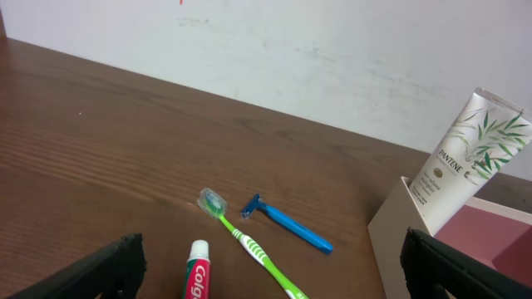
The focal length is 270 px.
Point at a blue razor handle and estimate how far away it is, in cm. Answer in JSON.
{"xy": [287, 223], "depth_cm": 32.3}
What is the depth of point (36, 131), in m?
0.35
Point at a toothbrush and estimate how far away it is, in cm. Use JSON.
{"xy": [211, 203], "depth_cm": 31.5}
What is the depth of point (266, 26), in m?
0.53
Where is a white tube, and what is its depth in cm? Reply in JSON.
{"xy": [488, 134], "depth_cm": 23.9}
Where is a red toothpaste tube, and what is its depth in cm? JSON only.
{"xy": [198, 262], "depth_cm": 23.9}
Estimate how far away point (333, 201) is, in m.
0.40
